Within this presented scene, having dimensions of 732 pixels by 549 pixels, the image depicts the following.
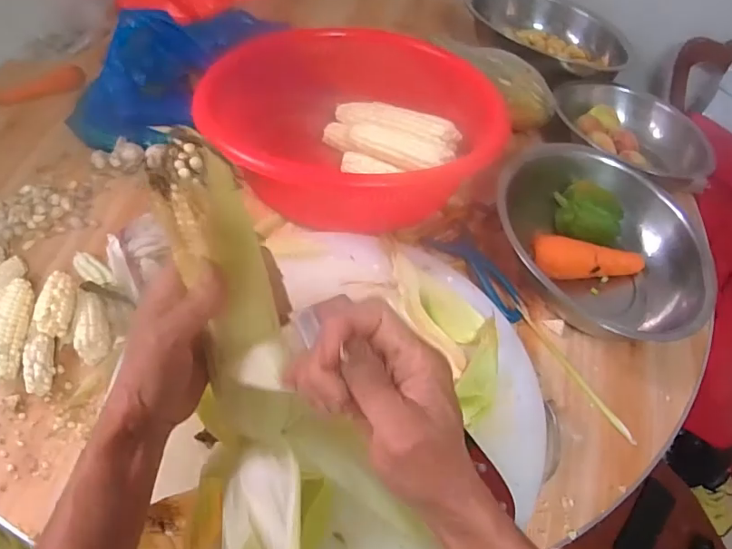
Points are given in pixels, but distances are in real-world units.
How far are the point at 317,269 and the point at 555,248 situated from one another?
11.06 inches

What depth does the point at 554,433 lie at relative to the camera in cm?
52.6

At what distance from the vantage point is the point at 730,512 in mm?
1254

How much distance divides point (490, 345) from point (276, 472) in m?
0.255

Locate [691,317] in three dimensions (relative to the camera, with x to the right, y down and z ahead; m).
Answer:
(0.409, 0.035, 0.605)

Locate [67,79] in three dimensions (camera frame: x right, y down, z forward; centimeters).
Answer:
(-48.3, -35.2, 81.5)

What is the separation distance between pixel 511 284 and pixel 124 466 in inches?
18.41

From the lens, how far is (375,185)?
579mm

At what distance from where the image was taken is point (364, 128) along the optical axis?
27.34 inches

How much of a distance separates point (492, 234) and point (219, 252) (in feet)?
1.450

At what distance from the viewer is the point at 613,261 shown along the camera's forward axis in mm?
667

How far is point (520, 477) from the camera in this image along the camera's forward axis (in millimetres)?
471

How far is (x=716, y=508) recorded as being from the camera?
122.7 centimetres

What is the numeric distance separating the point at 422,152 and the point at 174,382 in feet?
1.384

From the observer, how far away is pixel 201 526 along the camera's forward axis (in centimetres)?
39.0

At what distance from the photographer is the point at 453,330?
1.807 feet

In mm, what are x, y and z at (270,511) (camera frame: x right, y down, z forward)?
(-59, 155, 340)
